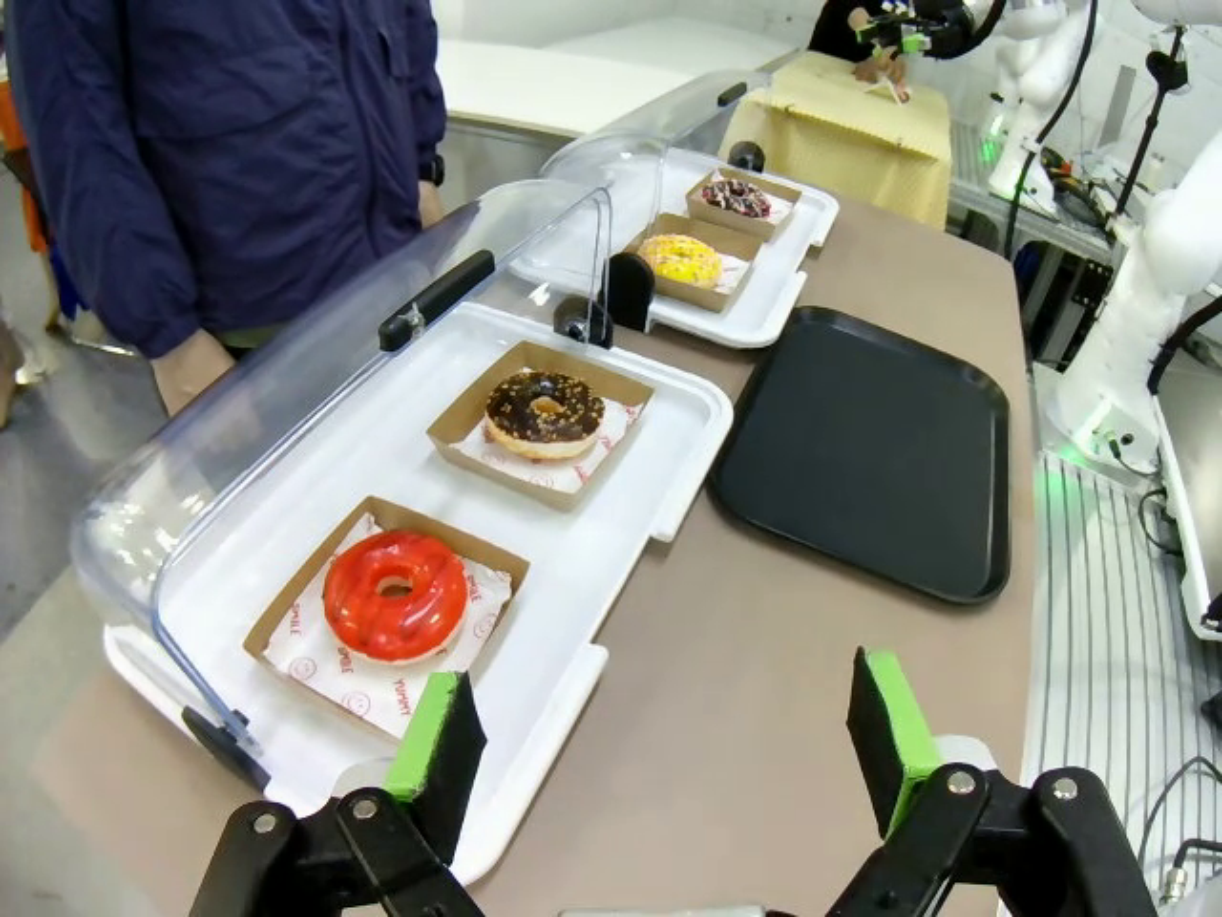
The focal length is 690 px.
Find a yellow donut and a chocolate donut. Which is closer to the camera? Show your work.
Yellow donut: pixel (680, 258), depth ≈ 73.8 cm
Chocolate donut: pixel (545, 415), depth ≈ 53.3 cm
Compare the depths: 53.3 < 73.8
Answer: chocolate donut
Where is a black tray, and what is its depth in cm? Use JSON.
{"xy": [867, 447], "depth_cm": 59.9}
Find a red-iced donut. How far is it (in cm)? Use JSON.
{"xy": [384, 621], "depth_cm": 39.1}
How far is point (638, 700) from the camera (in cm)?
41.8
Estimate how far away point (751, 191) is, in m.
0.880
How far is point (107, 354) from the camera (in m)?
1.741
